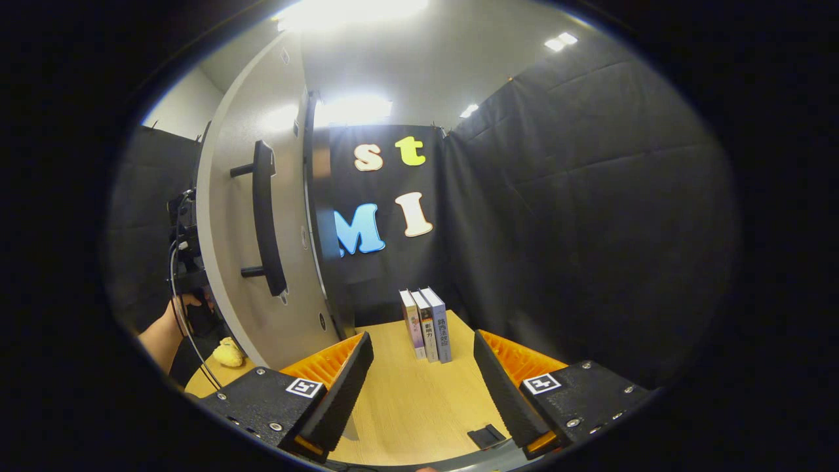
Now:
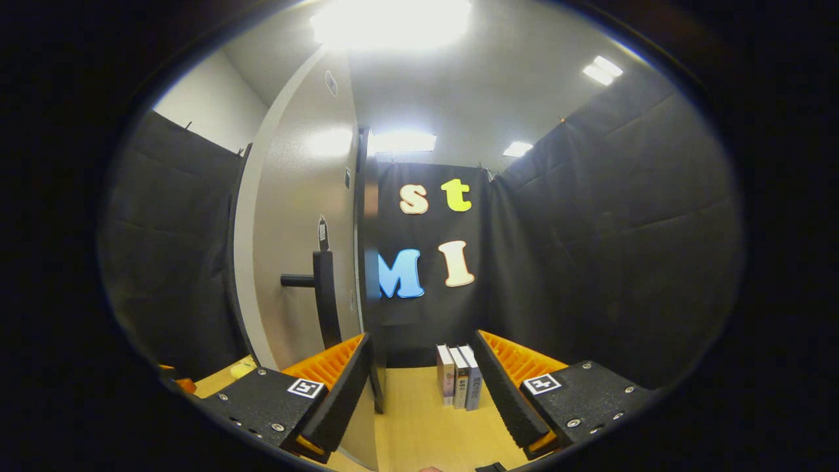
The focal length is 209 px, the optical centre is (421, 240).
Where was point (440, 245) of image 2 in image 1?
[397, 198]
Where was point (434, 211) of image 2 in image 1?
[389, 167]
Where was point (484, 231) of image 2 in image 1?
[439, 182]
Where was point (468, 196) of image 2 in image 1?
[422, 151]
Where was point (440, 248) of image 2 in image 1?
[397, 200]
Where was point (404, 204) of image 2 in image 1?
[358, 163]
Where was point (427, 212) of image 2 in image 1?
[382, 168]
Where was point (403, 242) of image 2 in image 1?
[359, 198]
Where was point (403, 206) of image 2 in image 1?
[358, 165]
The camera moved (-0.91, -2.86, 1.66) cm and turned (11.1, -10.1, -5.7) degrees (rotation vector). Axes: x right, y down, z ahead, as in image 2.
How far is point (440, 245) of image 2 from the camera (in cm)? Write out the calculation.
Same point in image 1: (397, 198)
Lens distortion: small
Without the rotation = (397, 198) rotated by (-11.1, 10.1, 5.7) degrees = (436, 239)
Disparity in y = 239 - 245 = -6 px, too small to triangulate
Depth: about 43.5 cm
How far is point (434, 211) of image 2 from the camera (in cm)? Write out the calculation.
Same point in image 1: (389, 167)
Lens distortion: too large to triangulate
Depth: about 46.8 cm
